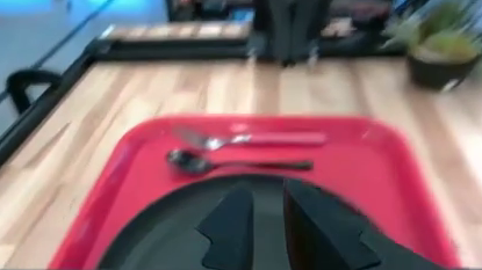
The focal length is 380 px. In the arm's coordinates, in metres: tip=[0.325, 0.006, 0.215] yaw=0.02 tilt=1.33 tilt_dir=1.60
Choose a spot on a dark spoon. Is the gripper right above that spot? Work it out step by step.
Dark spoon: pixel (193, 163)
Going straight down, the gripper lands: below the image
Error right in the image: about -0.068 m
Error up in the image: about 0.271 m
Image right, in the arm's axes = (cos(yaw), sin(yaw)) = (cos(0.02), sin(0.02)) = (1.000, 0.020)
Image up, in the arm's axes = (-sin(yaw), cos(yaw)) = (-0.020, 1.000)
Move = error right * image right + error up * image up = -0.068 * (1.000, 0.020) + 0.271 * (-0.020, 1.000) = (-0.073, 0.270) m
Goal = tip + move = (0.325, 0.006) + (-0.073, 0.270) = (0.252, 0.276) m
Distance to move = sqrt((-0.073)^2 + 0.270^2) = 0.280 m
Lined up (within 0.02 m)? 0.280 >= 0.02, so no
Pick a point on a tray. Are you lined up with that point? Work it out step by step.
Tray: pixel (365, 172)
Going straight down, the gripper lands: below the image
Error right in the image: about 0.131 m
Error up in the image: about 0.250 m
Image right, in the arm's axes = (cos(yaw), sin(yaw)) = (cos(0.02), sin(0.02)) = (1.000, 0.020)
Image up, in the arm's axes = (-sin(yaw), cos(yaw)) = (-0.020, 1.000)
Move = error right * image right + error up * image up = 0.131 * (1.000, 0.020) + 0.250 * (-0.020, 1.000) = (0.126, 0.253) m
Goal = tip + move = (0.325, 0.006) + (0.126, 0.253) = (0.451, 0.259) m
Distance to move = sqrt(0.126^2 + 0.253^2) = 0.283 m
Lined up (within 0.02 m)? 0.283 >= 0.02, so no
